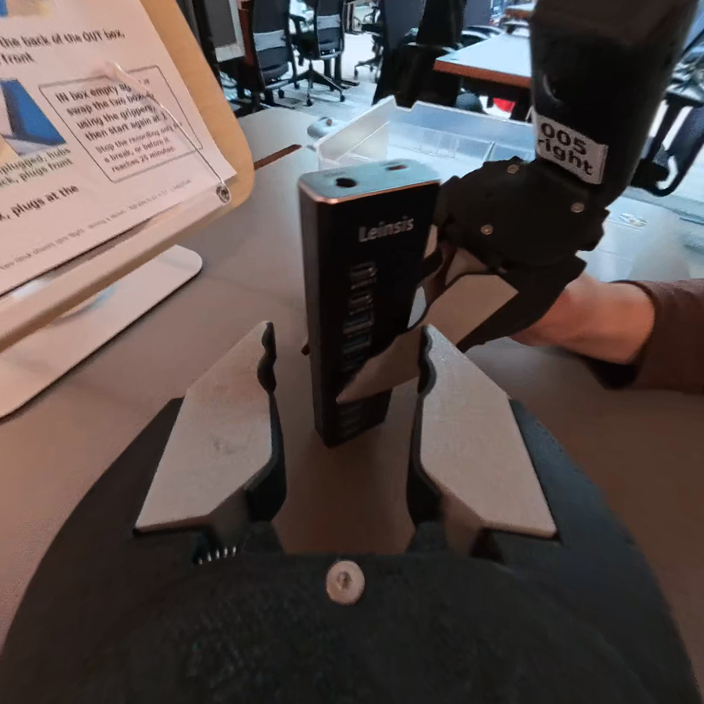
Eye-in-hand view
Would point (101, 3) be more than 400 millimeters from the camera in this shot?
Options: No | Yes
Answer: No
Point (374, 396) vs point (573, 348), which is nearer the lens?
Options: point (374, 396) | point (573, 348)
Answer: point (374, 396)
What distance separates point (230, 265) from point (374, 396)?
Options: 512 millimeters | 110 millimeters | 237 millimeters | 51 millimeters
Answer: 237 millimeters
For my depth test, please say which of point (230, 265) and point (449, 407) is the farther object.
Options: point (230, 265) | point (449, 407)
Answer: point (230, 265)
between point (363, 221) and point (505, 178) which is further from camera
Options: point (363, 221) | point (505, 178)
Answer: point (505, 178)
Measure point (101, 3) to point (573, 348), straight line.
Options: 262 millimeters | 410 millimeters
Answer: 410 millimeters
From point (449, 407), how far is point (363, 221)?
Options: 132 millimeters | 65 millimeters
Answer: 65 millimeters
